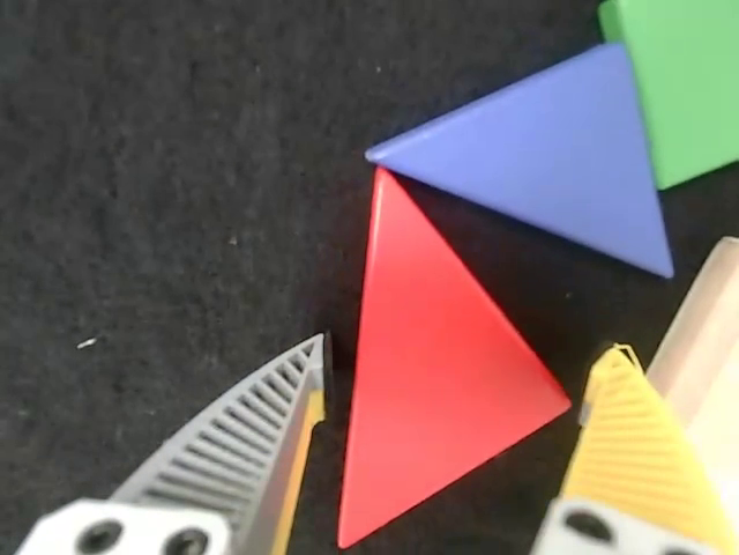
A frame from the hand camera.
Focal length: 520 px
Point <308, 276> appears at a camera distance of 4.4 inches.
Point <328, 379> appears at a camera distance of 4.5 inches.
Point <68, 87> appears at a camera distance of 3.7 inches.
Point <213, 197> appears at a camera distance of 4.1 inches.
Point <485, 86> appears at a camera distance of 3.9 inches.
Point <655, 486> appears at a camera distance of 3.3 inches.
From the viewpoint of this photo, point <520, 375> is 4.5 inches away.
